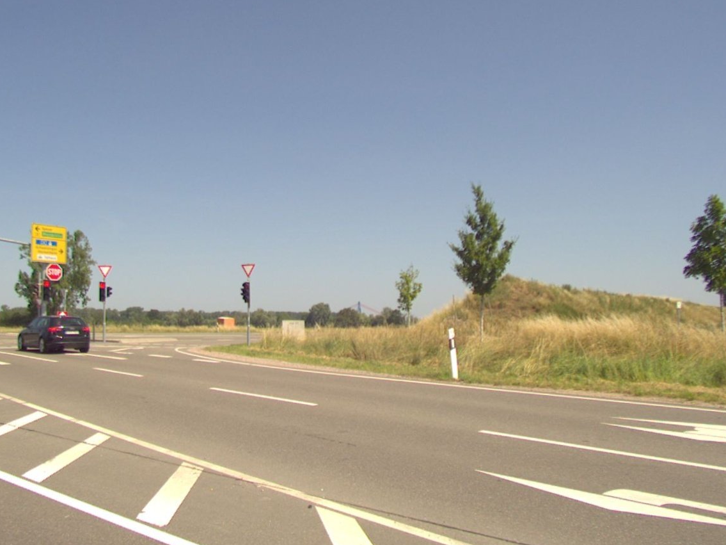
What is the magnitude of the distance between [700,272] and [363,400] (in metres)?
19.9

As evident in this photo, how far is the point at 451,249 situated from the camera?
875 inches

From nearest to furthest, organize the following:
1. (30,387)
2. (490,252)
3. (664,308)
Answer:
(30,387), (490,252), (664,308)

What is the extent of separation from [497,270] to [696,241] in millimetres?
9828

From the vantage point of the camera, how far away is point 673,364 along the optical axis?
49.1ft

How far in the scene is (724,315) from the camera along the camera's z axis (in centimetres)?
2587

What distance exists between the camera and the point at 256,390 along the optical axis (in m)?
11.9

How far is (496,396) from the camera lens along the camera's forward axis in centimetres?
1132

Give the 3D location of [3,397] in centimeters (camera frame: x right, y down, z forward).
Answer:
(-642, 216, 1065)

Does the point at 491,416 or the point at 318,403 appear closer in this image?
the point at 491,416

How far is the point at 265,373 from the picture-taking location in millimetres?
15767

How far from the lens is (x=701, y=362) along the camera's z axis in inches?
588

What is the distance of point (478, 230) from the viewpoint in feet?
74.2

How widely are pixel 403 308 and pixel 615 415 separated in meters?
34.6

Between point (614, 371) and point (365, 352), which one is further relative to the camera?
point (365, 352)

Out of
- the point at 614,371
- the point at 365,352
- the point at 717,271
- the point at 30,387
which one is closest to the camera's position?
the point at 30,387

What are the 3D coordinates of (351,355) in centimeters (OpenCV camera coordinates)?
(-43, 275, 2186)

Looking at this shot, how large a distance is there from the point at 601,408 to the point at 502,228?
12579mm

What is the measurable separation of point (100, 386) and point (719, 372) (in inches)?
499

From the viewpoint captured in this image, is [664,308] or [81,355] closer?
[81,355]

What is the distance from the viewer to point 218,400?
411 inches

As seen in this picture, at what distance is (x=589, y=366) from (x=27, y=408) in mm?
11981

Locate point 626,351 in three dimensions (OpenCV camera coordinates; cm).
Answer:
(651, 194, 1681)
